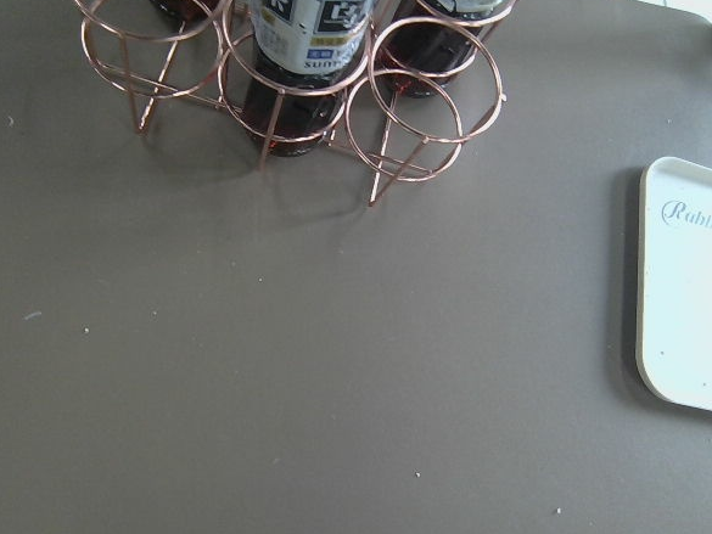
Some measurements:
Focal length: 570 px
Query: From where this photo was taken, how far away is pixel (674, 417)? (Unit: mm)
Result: 465 mm
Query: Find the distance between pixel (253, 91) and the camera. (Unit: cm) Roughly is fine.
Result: 37 cm
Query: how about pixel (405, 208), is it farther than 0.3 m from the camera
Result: Yes
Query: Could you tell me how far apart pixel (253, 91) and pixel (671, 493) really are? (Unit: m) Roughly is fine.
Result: 0.44 m
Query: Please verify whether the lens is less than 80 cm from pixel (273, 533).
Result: Yes
